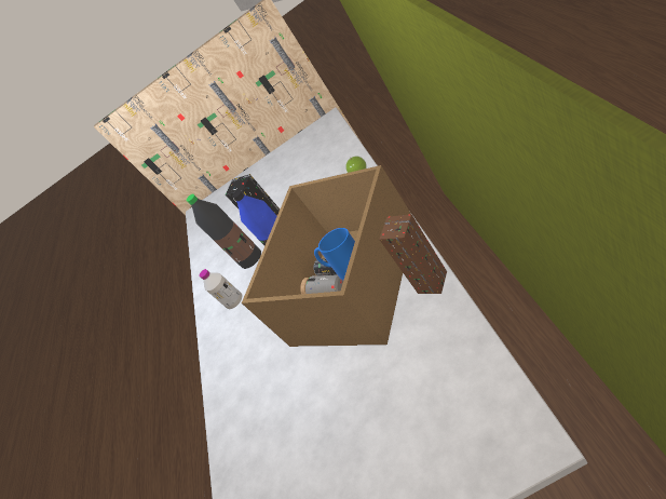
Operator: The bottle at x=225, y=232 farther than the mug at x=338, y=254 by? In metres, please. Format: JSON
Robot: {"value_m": 0.4}
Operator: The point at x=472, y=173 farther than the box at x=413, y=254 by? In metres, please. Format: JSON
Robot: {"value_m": 0.4}
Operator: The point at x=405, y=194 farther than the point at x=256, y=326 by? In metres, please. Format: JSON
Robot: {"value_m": 1.2}
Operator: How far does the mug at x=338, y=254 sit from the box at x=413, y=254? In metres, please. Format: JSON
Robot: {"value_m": 0.2}
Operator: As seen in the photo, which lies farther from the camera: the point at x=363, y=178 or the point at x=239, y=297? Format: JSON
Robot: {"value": "point at x=239, y=297"}
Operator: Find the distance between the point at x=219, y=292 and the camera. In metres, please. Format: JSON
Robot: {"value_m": 1.6}
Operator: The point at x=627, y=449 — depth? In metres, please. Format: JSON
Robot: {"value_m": 1.5}
